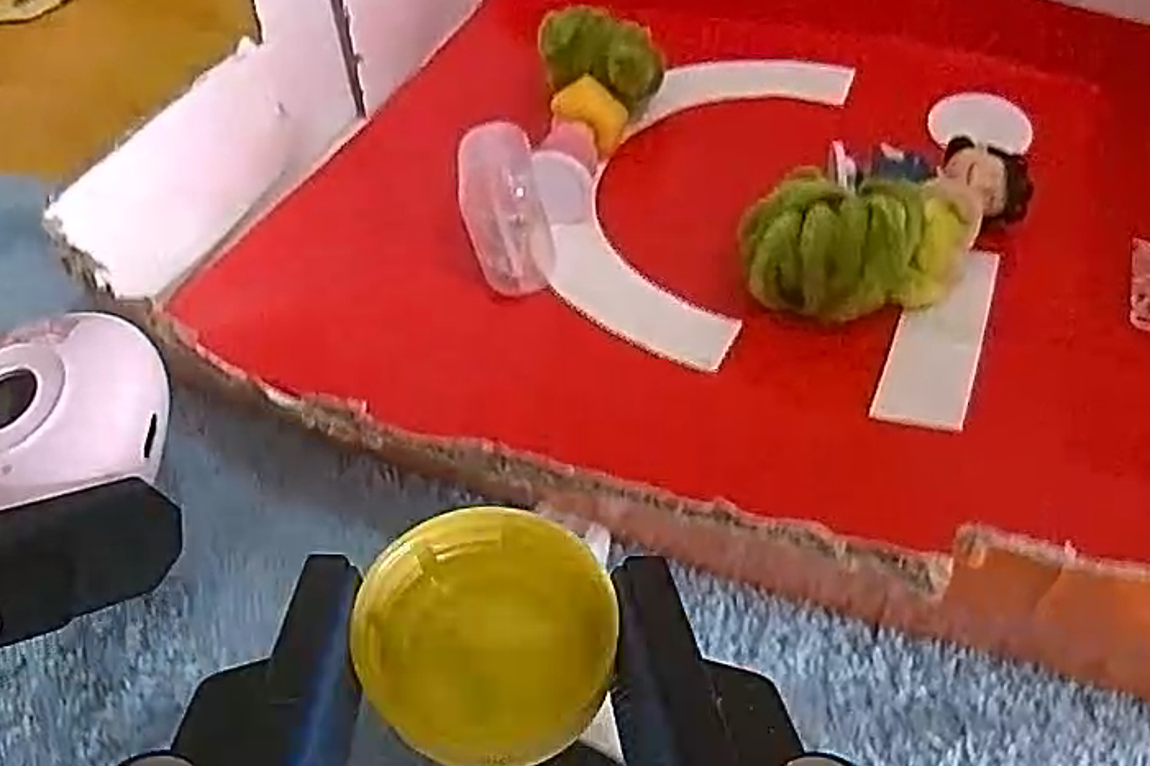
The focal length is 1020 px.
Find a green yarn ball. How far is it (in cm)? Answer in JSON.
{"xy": [581, 41], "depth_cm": 27.9}
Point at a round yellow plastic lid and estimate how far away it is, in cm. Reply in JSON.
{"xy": [481, 627], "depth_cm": 11.1}
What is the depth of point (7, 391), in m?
0.157
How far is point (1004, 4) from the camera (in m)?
0.267
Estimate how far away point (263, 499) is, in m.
0.216
